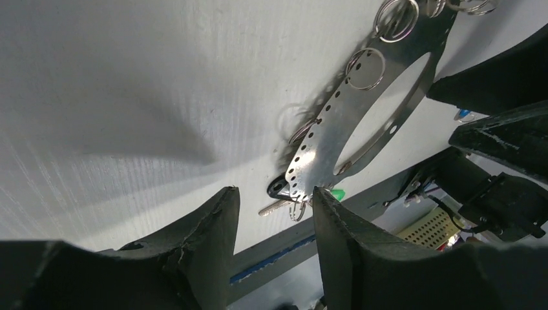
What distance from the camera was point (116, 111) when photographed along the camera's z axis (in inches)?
4.12

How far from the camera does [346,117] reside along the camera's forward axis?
18.8cm

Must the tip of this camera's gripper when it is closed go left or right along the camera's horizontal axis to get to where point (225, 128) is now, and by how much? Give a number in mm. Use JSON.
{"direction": "left", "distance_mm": 25}

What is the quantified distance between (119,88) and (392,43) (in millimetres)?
153

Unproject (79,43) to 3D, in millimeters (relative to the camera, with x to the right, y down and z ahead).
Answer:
(-61, -35, 84)

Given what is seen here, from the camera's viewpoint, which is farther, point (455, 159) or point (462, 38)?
point (455, 159)

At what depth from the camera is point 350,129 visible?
203 millimetres

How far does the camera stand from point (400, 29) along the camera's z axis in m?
0.17

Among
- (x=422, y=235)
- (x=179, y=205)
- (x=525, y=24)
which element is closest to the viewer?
(x=179, y=205)

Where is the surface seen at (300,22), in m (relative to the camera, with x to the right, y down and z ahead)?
(0.010, -0.061, 0.126)

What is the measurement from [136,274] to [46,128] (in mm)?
78

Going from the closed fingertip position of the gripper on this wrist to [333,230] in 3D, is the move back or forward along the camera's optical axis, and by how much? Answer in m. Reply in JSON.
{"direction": "back", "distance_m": 0.055}

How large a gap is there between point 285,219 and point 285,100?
0.14 metres

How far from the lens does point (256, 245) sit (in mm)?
261

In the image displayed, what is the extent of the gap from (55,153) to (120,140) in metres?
0.02

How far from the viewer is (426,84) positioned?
0.24 meters

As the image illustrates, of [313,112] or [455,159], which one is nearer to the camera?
[313,112]

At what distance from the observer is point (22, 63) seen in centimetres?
8.0

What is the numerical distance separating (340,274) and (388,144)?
22.5 centimetres

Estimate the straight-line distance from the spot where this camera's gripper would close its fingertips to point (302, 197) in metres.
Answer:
0.09

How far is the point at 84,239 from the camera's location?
13.6 cm

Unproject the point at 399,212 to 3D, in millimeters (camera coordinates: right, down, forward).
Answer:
(242, 109, 559)

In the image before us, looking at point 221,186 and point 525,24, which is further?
point 525,24

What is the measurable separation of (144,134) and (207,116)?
0.093 feet

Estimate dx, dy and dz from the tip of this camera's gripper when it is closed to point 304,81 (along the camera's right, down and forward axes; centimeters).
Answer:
(1.6, -6.0, 0.4)

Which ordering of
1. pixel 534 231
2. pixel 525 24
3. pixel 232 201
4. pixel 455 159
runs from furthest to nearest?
pixel 455 159 > pixel 534 231 > pixel 525 24 > pixel 232 201

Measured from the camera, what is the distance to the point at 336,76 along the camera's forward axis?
16.6 cm
